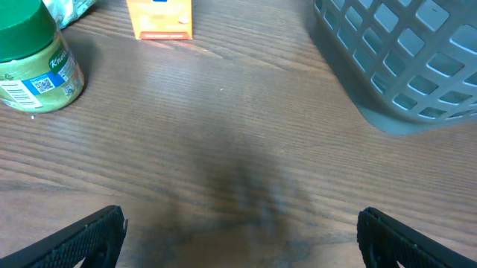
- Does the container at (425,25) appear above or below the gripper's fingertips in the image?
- Above.
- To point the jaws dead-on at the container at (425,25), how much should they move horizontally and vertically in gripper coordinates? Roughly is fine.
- Right 12 cm, up 7 cm.
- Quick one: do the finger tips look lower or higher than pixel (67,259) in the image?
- Higher.
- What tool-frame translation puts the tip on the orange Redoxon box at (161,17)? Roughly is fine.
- Left 9 cm, up 7 cm, forward 23 cm.
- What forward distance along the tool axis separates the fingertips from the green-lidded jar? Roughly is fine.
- 12 cm.
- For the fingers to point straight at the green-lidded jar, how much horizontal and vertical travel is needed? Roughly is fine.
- Left 16 cm, up 3 cm.
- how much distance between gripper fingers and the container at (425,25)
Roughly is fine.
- 17 cm.
